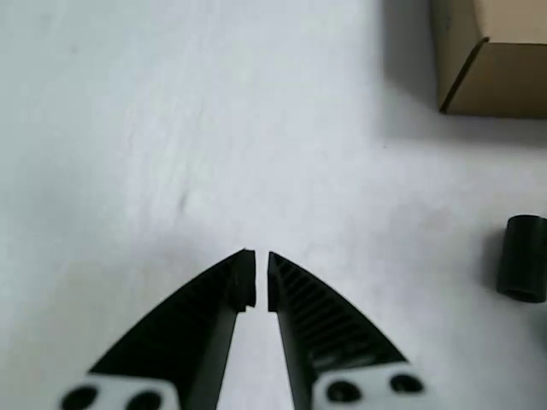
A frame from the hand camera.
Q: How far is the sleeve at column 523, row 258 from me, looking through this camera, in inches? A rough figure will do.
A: Approximately 6 in.
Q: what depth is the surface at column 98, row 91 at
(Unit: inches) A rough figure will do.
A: 9 in, roughly.
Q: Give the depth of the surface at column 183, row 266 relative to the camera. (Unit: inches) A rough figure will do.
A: Roughly 7 in.
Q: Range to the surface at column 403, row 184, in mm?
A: It's 192 mm away.
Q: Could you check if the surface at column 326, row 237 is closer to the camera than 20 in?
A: yes
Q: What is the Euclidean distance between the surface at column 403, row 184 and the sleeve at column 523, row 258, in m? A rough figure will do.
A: Somewhere around 0.06 m.
